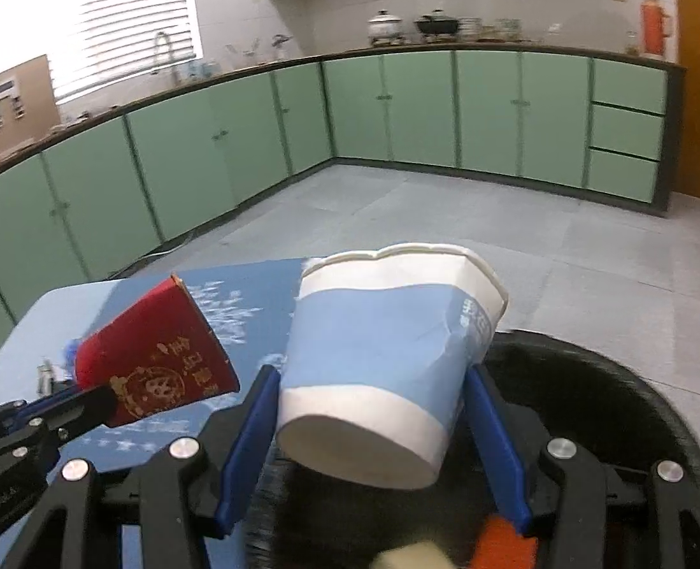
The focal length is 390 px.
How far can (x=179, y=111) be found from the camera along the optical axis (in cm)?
162.8

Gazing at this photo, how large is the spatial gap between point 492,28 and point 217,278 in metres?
1.98

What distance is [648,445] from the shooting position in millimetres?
221

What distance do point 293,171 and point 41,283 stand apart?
160.0 centimetres

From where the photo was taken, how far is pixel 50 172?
4.028ft

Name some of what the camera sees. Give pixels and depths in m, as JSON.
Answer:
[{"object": "blue-white cup", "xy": [373, 357], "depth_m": 0.101}, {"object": "bin", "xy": [659, 434], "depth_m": 0.213}]

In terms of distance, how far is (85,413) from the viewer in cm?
12.9

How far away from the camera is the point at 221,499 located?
0.06 m

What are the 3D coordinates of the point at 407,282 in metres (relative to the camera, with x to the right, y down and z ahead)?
(0.018, -0.001, 0.119)

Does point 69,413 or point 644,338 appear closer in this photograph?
point 69,413

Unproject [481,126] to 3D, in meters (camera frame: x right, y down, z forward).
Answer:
(0.679, -0.829, 1.841)

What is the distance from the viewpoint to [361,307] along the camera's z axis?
11.7cm

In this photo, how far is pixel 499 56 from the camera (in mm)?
1567

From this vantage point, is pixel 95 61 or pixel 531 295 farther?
pixel 95 61

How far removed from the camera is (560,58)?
1382 mm

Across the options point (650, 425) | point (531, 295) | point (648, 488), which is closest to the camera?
point (648, 488)

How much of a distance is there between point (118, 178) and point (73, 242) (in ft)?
1.16

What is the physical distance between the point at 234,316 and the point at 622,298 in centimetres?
120.1
